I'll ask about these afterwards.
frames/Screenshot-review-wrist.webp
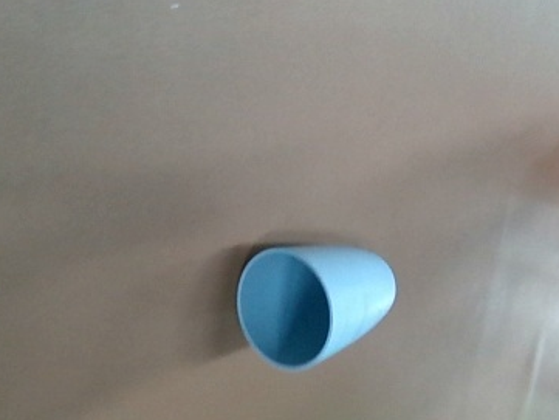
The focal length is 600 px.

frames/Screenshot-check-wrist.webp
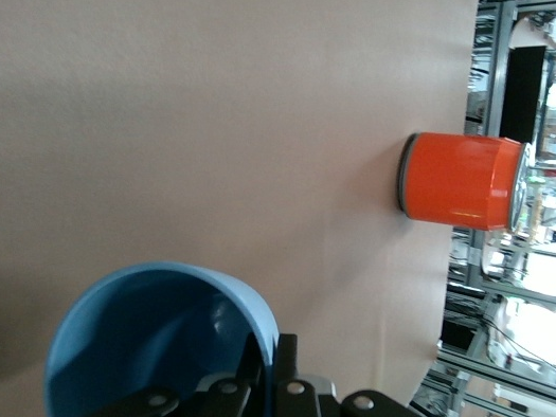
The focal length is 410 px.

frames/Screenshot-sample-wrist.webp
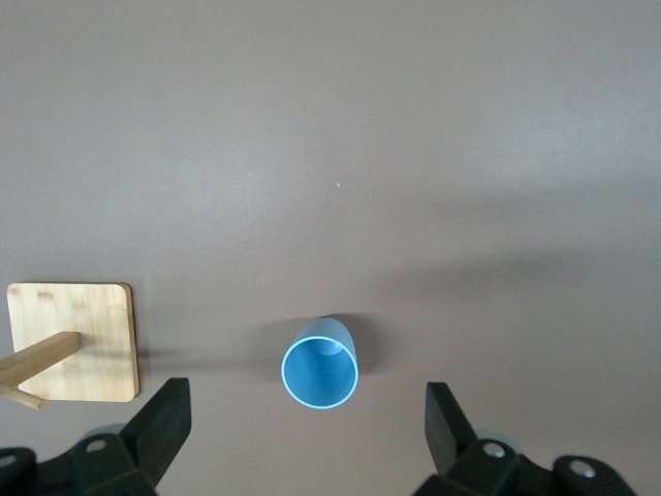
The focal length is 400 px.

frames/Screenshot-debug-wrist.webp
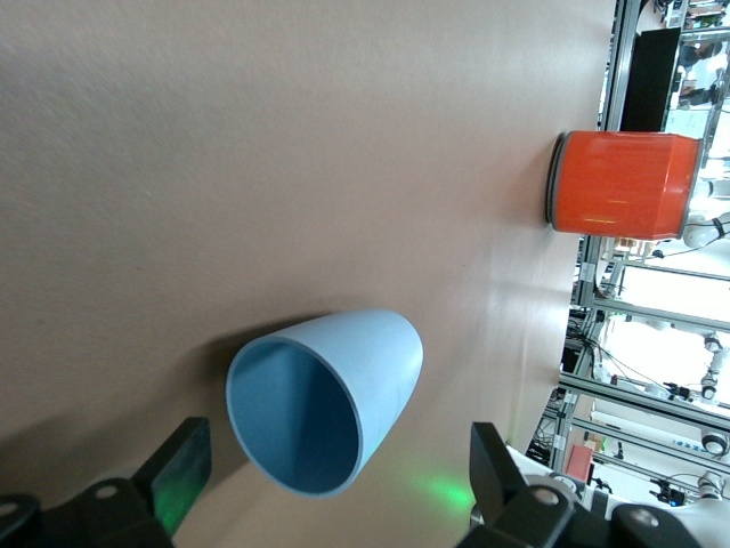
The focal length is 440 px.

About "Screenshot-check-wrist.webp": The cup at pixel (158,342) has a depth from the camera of 8 inches.
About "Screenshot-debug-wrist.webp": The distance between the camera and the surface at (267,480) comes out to 10 inches.
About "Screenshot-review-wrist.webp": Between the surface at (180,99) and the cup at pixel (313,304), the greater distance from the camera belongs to the cup at pixel (313,304).
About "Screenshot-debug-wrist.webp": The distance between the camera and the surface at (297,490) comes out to 8 inches.
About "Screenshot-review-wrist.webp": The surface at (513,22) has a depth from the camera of 23 inches.
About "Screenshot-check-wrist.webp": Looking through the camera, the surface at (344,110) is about 23 inches away.
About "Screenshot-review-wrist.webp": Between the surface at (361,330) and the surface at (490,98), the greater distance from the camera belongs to the surface at (490,98).
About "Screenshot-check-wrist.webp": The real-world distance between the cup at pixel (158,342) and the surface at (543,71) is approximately 72 inches.
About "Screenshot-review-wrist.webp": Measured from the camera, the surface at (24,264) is 11 inches away.
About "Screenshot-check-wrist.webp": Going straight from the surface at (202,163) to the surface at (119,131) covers 3 inches.
